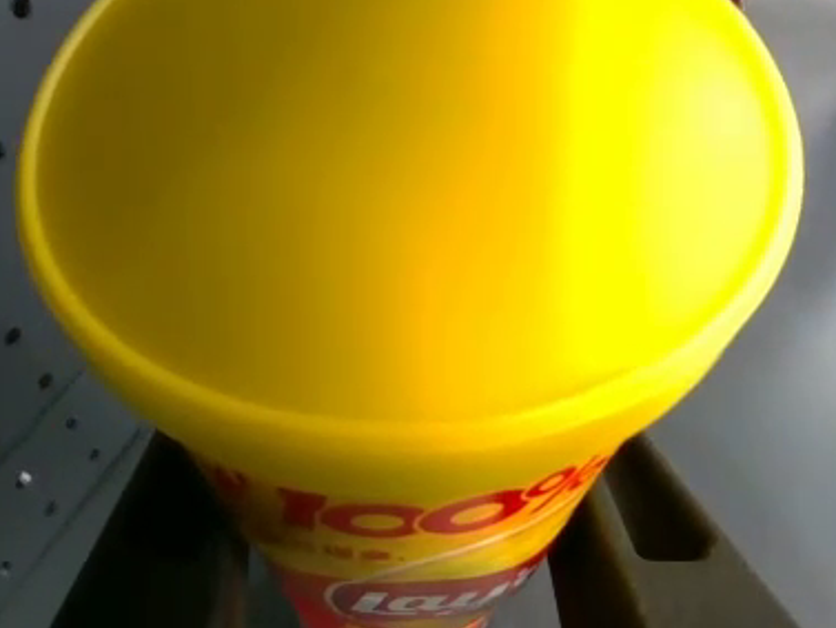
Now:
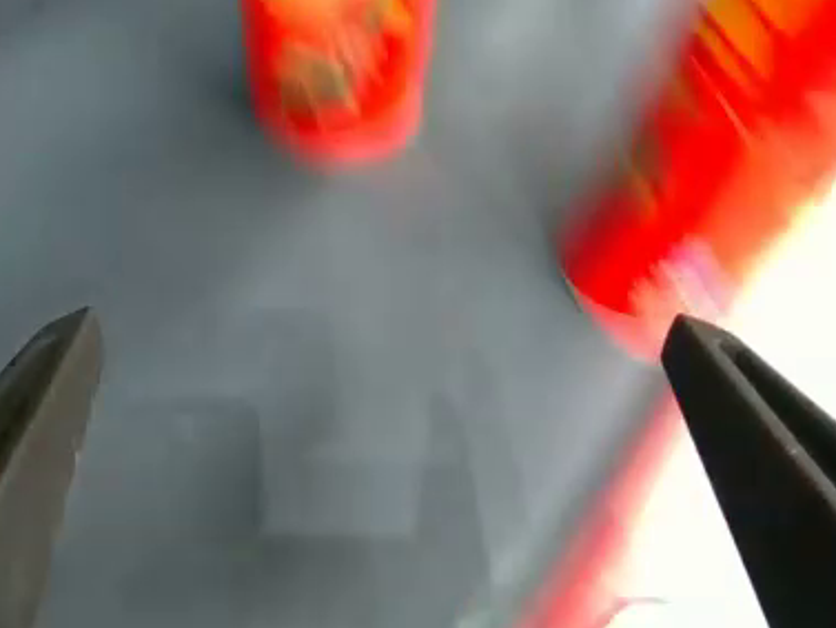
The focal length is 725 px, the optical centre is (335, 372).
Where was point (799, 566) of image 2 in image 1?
on the gripper
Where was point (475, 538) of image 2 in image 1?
out of view
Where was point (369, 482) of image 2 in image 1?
out of view
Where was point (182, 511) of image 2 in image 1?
out of view
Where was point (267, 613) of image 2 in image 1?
out of view
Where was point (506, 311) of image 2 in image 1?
out of view
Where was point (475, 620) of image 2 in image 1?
out of view
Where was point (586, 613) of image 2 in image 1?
out of view
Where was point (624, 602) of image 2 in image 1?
out of view
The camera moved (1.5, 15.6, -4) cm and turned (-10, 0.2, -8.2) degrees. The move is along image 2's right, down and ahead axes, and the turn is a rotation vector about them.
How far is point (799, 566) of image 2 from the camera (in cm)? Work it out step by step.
Same point in image 1: it moves with the camera, so can't triangulate
Depth ≈ 8.9 cm
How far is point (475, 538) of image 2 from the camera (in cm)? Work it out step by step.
Same point in image 1: out of view, so can't triangulate
Depth ≈ 21.4 cm
